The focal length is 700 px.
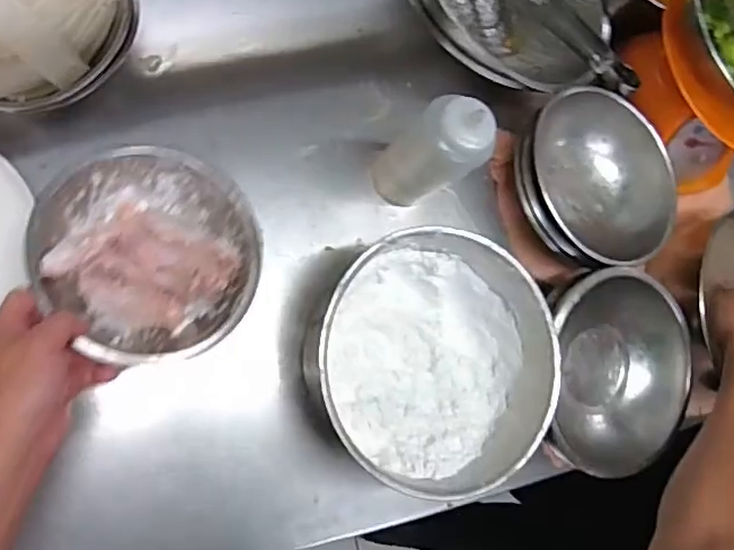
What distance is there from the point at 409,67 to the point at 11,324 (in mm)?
452

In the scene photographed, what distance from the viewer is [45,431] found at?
40.8 cm

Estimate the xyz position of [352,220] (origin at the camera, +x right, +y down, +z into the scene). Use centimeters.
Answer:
(-1.2, -5.0, 64.3)

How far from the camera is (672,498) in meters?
0.474

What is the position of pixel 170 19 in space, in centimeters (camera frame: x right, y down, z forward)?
(-16.9, -25.0, 61.6)

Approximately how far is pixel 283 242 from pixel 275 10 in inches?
8.92

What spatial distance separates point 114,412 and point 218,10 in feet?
1.289

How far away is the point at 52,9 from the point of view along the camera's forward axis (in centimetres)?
50.7

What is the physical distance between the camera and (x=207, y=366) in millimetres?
602

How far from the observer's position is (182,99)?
0.625m

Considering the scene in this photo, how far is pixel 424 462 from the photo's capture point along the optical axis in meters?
0.556

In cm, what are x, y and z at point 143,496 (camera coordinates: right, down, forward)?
(-19.4, 19.6, 56.6)

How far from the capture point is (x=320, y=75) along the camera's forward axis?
0.650 meters

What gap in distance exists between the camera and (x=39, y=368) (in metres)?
0.408

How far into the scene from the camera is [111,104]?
2.047 feet

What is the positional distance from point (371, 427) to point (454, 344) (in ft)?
0.373

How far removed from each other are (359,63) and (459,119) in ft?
0.688
